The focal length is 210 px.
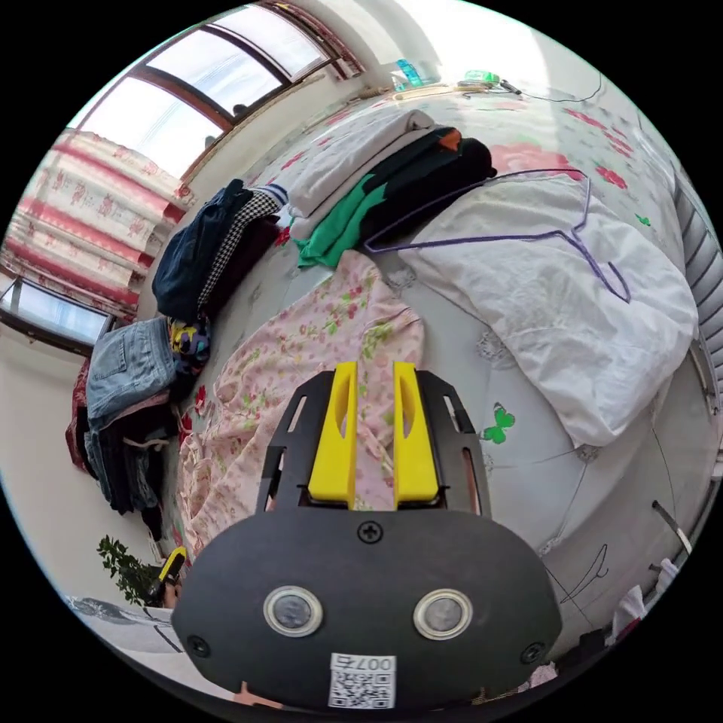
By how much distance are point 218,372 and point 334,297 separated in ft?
1.31

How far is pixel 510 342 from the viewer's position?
172 millimetres

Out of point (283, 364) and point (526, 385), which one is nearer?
point (526, 385)

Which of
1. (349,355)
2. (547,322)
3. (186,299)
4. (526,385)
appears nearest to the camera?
(547,322)

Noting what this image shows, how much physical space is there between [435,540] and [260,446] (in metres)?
0.37

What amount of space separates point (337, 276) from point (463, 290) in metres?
0.23

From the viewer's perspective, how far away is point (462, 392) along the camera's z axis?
22.5 cm

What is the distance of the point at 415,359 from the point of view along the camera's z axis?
25.3 centimetres

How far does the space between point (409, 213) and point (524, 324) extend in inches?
9.63

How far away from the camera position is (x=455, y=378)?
233mm

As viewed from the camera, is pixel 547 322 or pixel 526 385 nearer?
pixel 547 322

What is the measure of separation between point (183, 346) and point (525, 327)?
71.2cm

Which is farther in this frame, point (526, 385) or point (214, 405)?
point (214, 405)

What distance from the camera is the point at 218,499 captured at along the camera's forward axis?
1.265 feet

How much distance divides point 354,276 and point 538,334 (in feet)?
0.90

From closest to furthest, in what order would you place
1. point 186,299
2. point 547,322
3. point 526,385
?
point 547,322
point 526,385
point 186,299

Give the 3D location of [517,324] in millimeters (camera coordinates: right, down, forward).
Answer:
(142, -41, 162)

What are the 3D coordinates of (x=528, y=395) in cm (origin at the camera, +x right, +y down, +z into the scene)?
(18.0, 2.9, 18.8)

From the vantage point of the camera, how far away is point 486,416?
0.677 ft

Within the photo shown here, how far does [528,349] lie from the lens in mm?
159

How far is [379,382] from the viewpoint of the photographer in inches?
10.70

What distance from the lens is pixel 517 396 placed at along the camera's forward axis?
194 mm

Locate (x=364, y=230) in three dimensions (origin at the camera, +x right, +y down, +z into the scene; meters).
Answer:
(0.004, -0.214, 0.289)
